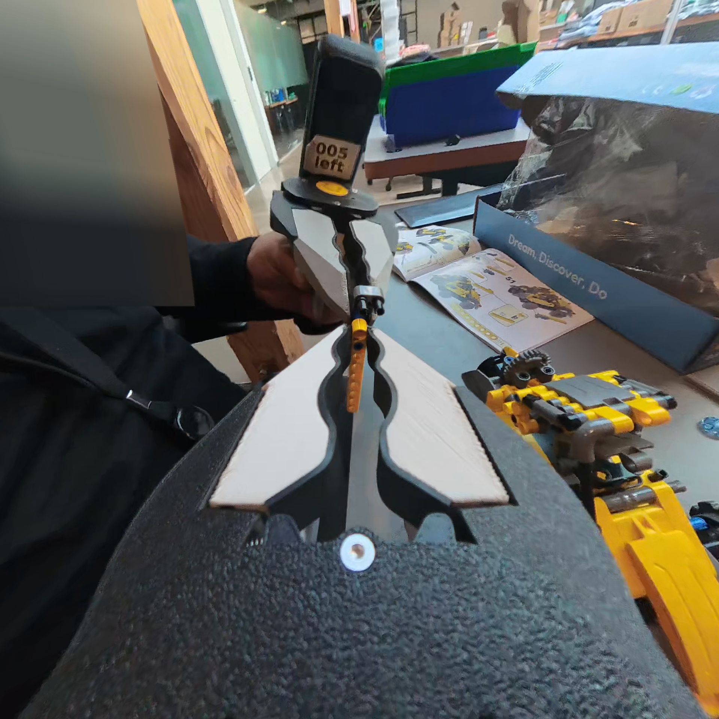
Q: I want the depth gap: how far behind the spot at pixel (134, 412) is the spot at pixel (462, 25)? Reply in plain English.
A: Roughly 445.6 centimetres.
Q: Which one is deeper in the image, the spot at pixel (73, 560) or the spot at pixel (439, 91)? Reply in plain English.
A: The spot at pixel (439, 91), it's more distant.
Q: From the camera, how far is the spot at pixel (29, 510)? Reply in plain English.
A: I'd say 15.8 centimetres.
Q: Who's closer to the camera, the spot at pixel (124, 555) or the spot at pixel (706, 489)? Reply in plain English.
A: The closer one is the spot at pixel (124, 555).
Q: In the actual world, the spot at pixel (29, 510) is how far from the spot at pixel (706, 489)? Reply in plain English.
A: 39.1 centimetres
